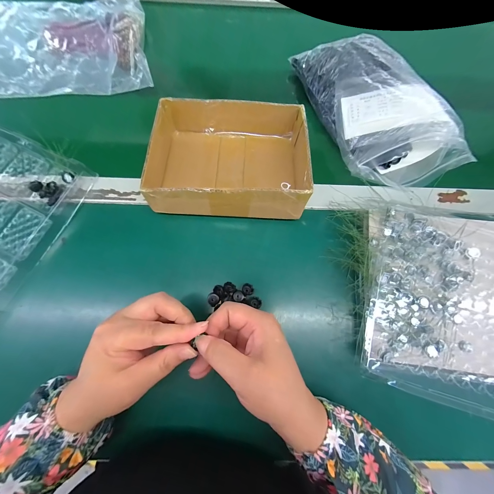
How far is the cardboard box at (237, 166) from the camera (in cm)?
30.0
